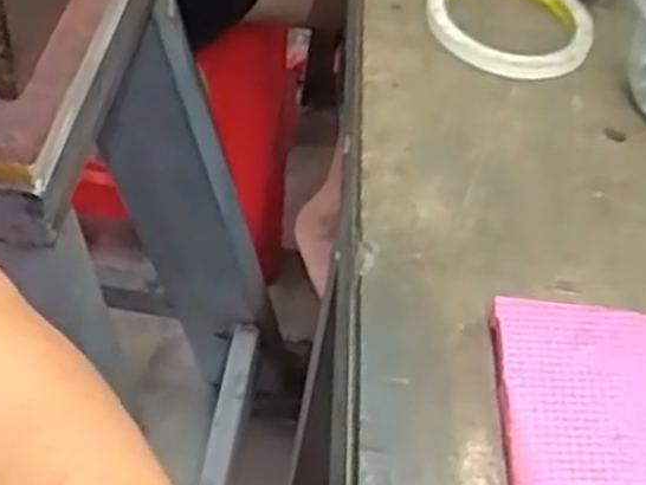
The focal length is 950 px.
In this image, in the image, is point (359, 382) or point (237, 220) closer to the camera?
point (359, 382)

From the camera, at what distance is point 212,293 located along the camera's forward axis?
101.8 cm

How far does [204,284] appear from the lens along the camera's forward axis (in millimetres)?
1007

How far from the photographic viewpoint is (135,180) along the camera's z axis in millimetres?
895

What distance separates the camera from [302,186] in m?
1.46

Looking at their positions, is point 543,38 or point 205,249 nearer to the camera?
point 543,38

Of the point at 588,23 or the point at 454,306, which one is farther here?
the point at 588,23

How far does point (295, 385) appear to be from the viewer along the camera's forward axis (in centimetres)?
126.8

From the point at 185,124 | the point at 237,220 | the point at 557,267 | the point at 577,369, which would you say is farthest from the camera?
the point at 237,220

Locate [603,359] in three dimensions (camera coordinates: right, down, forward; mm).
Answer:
(118, 49, 391)

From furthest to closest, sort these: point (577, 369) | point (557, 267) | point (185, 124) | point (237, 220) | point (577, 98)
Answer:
point (237, 220) → point (185, 124) → point (577, 98) → point (557, 267) → point (577, 369)

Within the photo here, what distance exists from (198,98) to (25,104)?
1.007 feet

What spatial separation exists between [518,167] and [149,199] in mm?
504

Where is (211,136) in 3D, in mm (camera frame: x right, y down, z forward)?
(-100, -94, 852)

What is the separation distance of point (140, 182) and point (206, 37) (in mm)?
187

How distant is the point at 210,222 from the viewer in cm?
90.3

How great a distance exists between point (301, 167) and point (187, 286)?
47.4 centimetres

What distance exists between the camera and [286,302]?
124.3 cm

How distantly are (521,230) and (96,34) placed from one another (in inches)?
11.54

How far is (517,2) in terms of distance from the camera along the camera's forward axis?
0.58 meters

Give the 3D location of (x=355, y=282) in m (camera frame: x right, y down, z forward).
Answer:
(0.015, 0.018, 0.425)

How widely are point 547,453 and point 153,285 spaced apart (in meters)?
0.75

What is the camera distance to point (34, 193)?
50.3 cm
